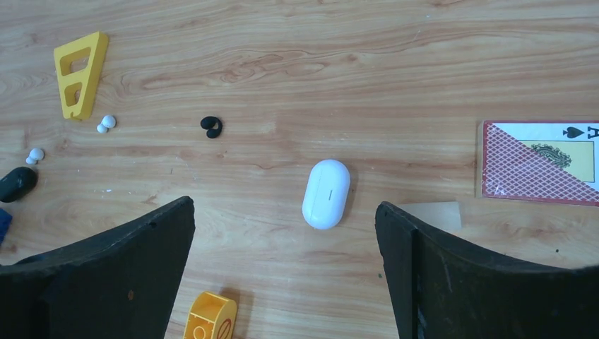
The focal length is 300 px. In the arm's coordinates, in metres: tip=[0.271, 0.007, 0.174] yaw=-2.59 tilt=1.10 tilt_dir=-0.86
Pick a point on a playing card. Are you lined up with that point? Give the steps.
Playing card: pixel (540, 162)
Spot straight below the gripper: (338, 215)
Offset right in the picture: about 0.162 m
Offset up in the picture: about 0.038 m
Picture right, in the arm's axes = (cos(yaw), sin(yaw)) = (cos(-2.59), sin(-2.59)) = (-0.852, -0.524)
Picture up, in the arm's axes = (-sin(yaw), cos(yaw)) = (0.524, -0.852)
Move = offset right * picture right + offset up * picture up = 0.162 * (-0.852, -0.524) + 0.038 * (0.524, -0.852) = (-0.118, -0.117) m
Goal = tip + move = (0.271, 0.007) + (-0.118, -0.117) = (0.153, -0.110) m
Distance to move = sqrt((-0.118)^2 + (-0.117)^2) = 0.166 m
Lined up (within 0.02 m)? 0.166 >= 0.02, so no
